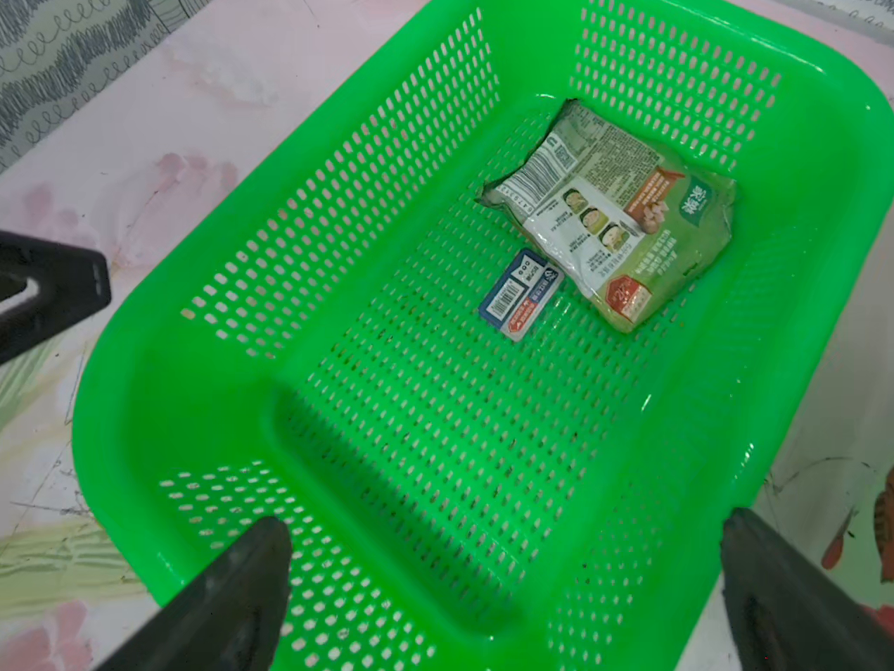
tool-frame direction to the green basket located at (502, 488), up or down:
down
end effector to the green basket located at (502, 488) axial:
12.3 centimetres
